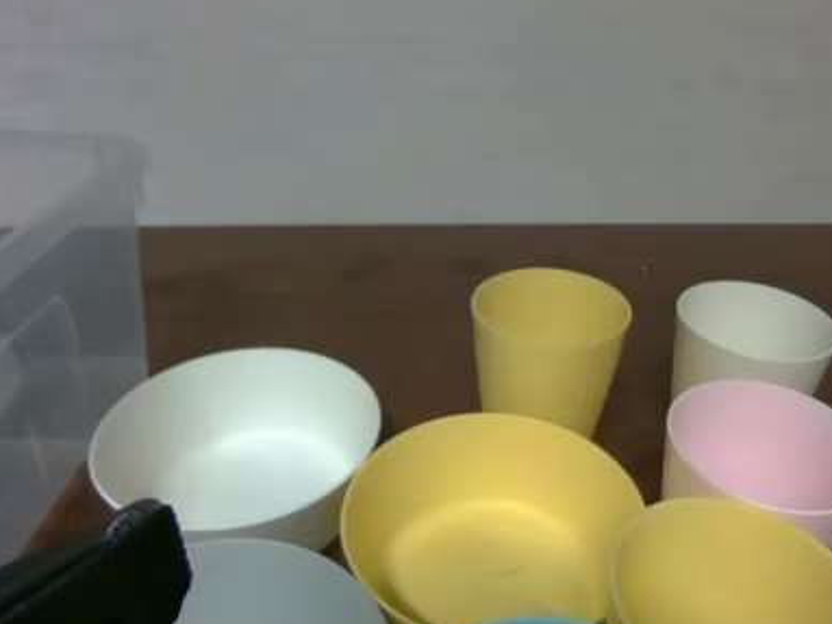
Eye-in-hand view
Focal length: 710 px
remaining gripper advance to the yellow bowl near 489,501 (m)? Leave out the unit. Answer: 0.195
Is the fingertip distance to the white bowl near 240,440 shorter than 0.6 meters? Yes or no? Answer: yes
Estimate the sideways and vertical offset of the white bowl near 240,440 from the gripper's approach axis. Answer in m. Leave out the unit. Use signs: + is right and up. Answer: [-0.138, -0.136]
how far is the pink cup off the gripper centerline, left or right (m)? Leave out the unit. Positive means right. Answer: +0.110
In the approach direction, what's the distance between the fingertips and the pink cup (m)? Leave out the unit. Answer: 0.184
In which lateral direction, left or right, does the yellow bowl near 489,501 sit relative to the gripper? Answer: left
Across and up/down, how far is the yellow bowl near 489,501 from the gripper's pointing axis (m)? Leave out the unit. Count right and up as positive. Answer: [-0.011, -0.150]
